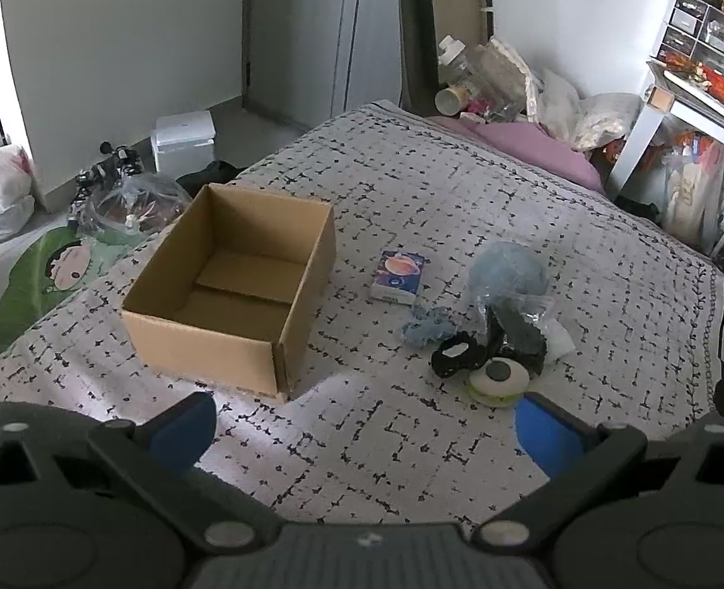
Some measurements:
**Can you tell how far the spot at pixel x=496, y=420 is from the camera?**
roughly 42.6 cm

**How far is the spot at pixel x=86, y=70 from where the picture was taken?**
roughly 111.0 cm

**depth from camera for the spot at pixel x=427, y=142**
roughly 77.0 cm

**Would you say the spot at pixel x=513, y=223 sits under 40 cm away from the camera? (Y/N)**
N

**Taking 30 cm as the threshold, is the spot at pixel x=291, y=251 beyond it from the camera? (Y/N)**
Y

